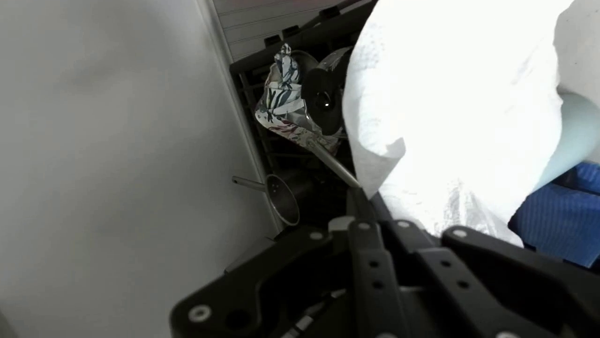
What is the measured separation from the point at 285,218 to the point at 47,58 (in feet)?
2.268

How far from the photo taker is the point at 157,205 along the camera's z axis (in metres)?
0.968

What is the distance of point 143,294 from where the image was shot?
950 mm

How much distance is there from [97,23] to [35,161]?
368 millimetres

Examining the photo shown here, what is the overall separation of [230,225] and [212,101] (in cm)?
39.8

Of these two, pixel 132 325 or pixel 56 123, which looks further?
pixel 132 325

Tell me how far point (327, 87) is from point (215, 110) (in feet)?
2.152

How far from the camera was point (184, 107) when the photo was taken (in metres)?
1.012

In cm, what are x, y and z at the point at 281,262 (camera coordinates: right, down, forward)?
(-0.6, 2.8, 10.5)

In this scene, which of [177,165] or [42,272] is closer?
[42,272]

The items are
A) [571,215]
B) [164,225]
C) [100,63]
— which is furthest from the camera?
[164,225]

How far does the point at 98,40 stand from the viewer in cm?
86.4

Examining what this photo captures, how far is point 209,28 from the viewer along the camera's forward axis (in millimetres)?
1063

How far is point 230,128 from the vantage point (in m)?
1.118

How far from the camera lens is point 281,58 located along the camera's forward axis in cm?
71.5

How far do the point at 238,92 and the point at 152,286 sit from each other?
610 millimetres

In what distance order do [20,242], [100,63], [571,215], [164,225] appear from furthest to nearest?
1. [164,225]
2. [100,63]
3. [20,242]
4. [571,215]

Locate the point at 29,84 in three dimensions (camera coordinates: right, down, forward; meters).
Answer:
(-0.618, -0.197, 0.780)

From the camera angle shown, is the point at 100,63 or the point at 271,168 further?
the point at 271,168

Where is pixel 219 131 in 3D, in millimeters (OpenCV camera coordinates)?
(-263, -127, 1092)

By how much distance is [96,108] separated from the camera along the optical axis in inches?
34.09

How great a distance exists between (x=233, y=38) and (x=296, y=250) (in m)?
1.108

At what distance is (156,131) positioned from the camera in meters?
0.960
